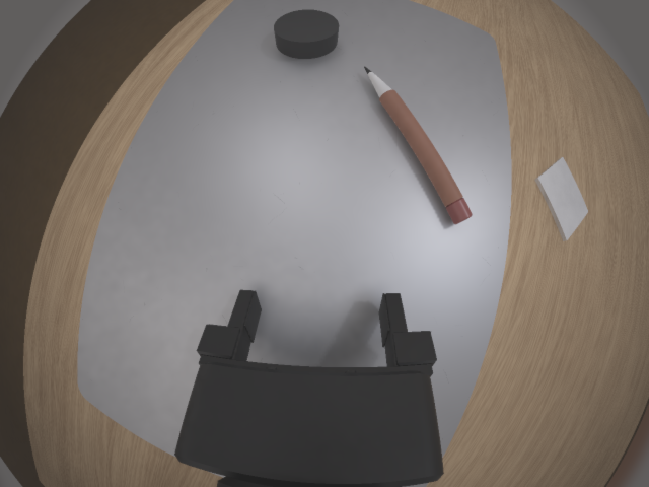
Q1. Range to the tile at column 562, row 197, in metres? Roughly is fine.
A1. 0.18

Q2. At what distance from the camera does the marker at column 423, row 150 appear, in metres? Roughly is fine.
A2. 0.16

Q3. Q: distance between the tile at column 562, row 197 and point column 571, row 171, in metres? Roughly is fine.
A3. 0.05

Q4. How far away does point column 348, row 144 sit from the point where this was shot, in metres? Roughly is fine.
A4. 0.18

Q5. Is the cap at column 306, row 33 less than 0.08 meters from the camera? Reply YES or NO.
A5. NO

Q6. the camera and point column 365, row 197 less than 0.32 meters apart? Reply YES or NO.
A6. YES

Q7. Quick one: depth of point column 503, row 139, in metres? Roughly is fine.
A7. 0.19

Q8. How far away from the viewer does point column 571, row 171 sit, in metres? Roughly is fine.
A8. 0.19

